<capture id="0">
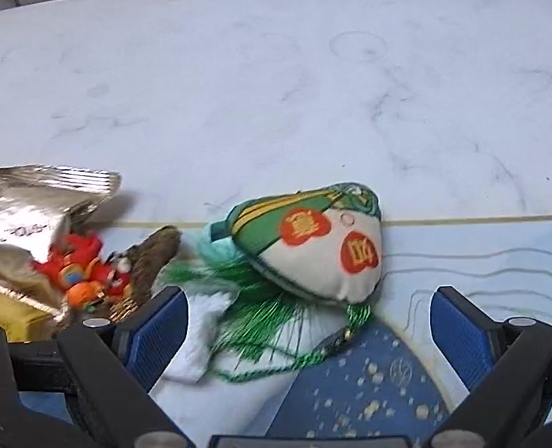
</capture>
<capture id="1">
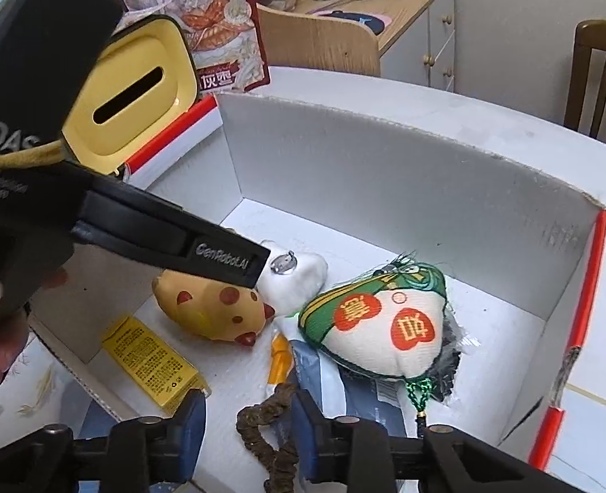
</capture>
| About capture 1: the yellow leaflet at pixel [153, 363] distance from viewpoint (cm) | 23.6 |
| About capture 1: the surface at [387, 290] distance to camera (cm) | 19.8 |
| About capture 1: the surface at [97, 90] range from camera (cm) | 35.6 |
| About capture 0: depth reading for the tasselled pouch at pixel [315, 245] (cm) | 21.2 |
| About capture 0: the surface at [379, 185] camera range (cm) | 28.2 |
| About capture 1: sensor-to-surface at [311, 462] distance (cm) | 9.1 |
